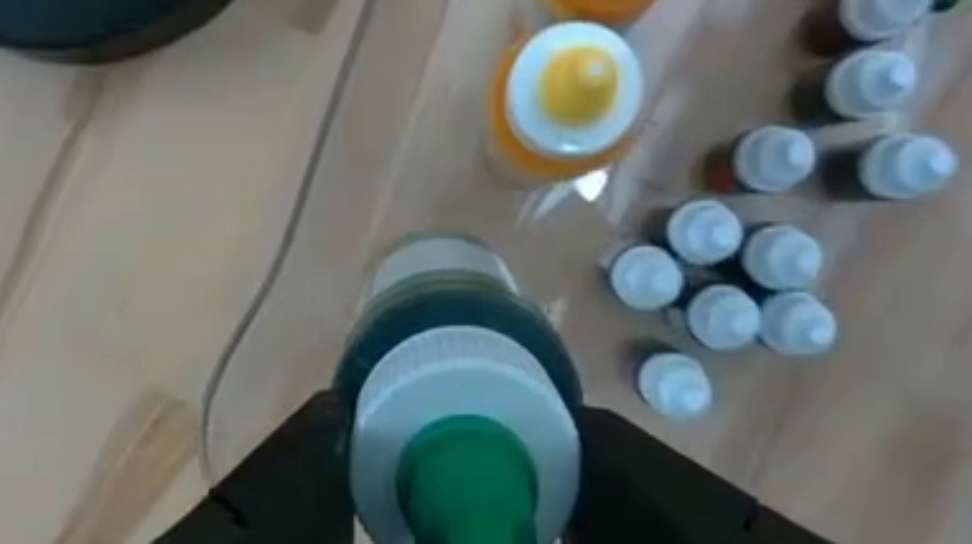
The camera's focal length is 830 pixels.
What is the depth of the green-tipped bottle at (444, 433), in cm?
9.3
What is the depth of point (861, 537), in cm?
26.6
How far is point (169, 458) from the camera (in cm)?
28.4
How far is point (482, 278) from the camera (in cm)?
12.4
